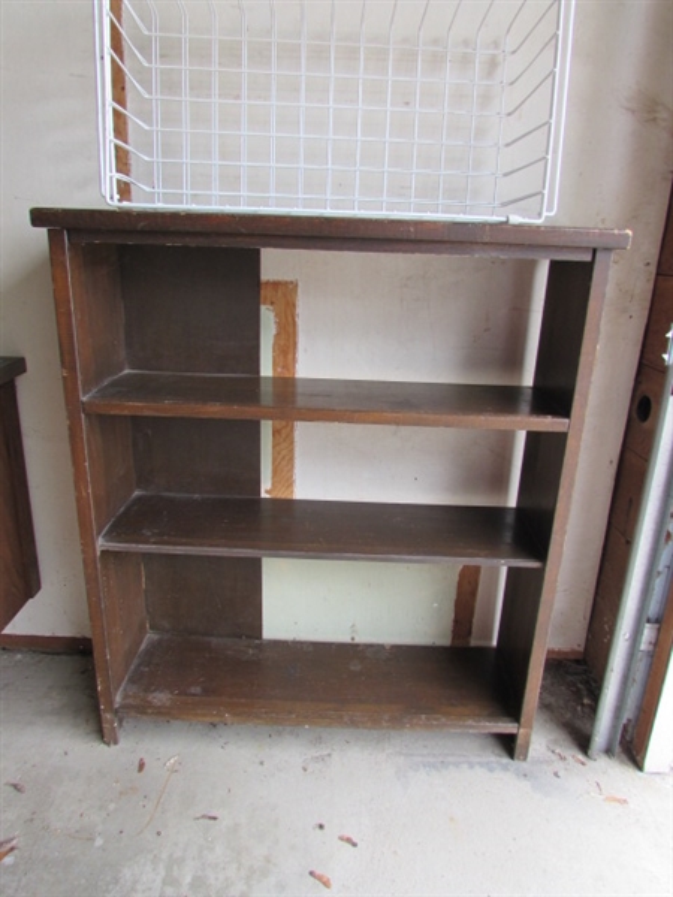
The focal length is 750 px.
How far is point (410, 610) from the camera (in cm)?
147.1
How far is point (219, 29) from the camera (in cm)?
118.2
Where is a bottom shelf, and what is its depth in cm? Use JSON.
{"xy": [317, 685], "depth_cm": 134.1}
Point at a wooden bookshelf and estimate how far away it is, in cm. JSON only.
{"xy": [208, 474], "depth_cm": 135.9}
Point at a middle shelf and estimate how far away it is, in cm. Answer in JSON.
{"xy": [326, 402], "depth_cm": 114.1}
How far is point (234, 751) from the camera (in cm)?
130.1
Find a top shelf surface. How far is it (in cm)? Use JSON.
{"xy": [335, 235], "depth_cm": 101.1}
